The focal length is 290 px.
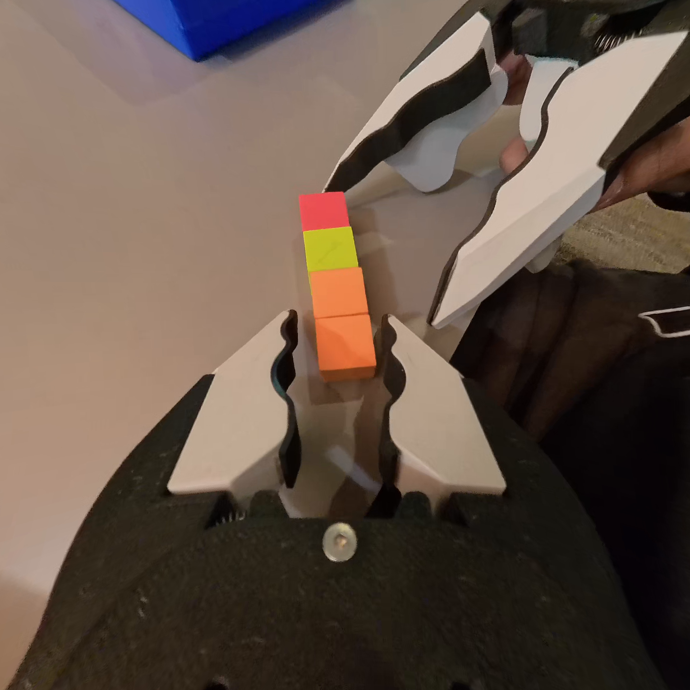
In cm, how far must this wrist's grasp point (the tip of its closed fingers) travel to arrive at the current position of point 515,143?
12.9

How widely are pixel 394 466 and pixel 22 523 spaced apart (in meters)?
0.17

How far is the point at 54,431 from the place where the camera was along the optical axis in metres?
0.14

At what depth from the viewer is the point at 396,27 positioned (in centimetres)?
25.8

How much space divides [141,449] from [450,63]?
0.613ft

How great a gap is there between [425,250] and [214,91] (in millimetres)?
211

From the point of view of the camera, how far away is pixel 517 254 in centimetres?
9.6

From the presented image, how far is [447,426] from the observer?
0.08 meters

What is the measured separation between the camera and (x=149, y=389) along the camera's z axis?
14.8cm

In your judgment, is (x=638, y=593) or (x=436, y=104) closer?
(x=638, y=593)

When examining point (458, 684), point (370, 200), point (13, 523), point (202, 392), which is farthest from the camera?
point (370, 200)

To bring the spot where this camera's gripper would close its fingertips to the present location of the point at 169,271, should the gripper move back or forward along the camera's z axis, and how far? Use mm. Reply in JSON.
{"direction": "forward", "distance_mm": 18}

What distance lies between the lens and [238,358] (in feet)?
0.34

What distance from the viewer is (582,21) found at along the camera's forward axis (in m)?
0.10

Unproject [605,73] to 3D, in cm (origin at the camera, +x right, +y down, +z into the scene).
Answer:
(8.0, -8.3, 8.9)

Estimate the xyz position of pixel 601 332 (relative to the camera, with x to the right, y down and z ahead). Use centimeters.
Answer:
(16.1, -0.8, 18.1)

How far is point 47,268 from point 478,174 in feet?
0.92

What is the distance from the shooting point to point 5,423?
0.14 metres

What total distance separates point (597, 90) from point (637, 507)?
0.14 metres

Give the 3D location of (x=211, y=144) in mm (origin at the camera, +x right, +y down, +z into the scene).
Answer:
(-96, -143, 207)

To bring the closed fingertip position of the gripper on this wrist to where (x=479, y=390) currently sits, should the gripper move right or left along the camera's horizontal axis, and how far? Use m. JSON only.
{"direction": "right", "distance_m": 0.041}

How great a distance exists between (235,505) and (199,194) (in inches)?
7.85

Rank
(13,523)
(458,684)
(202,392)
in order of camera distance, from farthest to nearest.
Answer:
(13,523)
(202,392)
(458,684)

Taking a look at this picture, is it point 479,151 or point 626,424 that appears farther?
point 479,151

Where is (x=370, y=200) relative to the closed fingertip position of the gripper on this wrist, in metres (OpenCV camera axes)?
(0.017, -0.081, 0.039)

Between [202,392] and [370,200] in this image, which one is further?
[370,200]

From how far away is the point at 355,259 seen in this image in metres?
0.14
